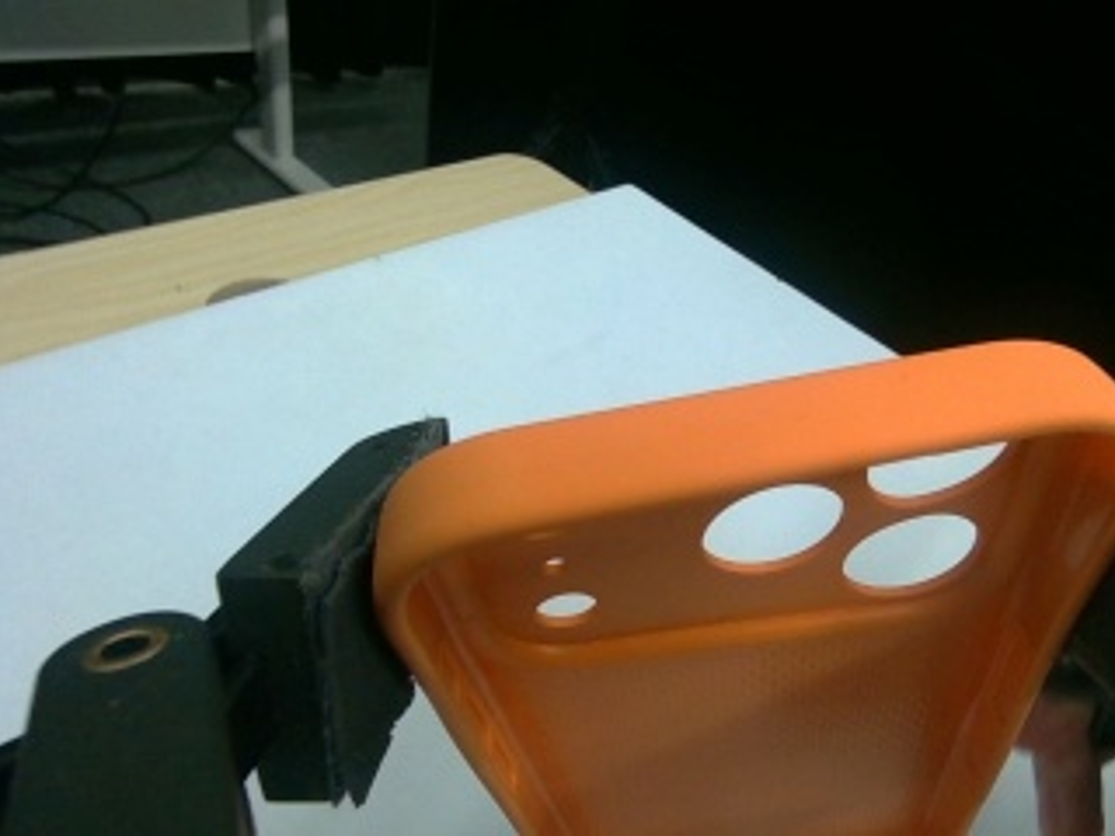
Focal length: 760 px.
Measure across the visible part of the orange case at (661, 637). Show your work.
Real size ≈ 7.1 cm
Edge pixels: (417, 676), (1101, 567)
Size in the image = √((1101 − 417)² + (676 − 567)²) = 693 px
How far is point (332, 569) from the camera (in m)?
0.068
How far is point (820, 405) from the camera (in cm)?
6.4
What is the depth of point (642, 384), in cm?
35.7
